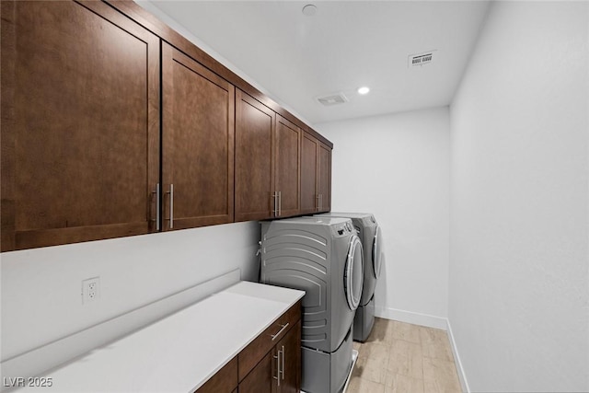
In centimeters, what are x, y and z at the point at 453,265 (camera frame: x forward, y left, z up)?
(270, -167, -73)

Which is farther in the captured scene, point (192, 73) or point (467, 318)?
point (467, 318)

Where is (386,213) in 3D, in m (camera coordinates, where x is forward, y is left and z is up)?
(3.44, -1.24, -0.22)

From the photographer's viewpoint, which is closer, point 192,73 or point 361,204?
point 192,73

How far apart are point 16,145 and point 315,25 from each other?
164 centimetres

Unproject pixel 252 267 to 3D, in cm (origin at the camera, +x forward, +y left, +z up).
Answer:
(239, 39, -66)

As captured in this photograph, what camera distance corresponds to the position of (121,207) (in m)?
1.00

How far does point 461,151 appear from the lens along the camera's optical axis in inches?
91.7

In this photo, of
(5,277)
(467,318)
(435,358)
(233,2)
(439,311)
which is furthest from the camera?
(439,311)

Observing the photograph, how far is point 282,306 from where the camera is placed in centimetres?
166

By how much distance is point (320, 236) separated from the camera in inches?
76.6

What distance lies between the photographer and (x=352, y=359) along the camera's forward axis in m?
2.47

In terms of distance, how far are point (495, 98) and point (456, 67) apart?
969mm

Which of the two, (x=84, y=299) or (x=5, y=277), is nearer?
(x=5, y=277)

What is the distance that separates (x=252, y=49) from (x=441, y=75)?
1.69 meters

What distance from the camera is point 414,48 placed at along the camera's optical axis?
6.31 feet

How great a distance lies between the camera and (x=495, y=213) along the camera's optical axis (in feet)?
4.68

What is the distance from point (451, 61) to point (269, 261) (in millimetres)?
2225

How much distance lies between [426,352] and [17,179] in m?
3.36

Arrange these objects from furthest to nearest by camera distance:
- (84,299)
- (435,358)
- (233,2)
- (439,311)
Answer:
1. (439,311)
2. (435,358)
3. (233,2)
4. (84,299)

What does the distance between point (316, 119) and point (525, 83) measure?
278 cm

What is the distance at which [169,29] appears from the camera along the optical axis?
1.20 m

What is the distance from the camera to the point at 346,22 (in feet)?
5.40
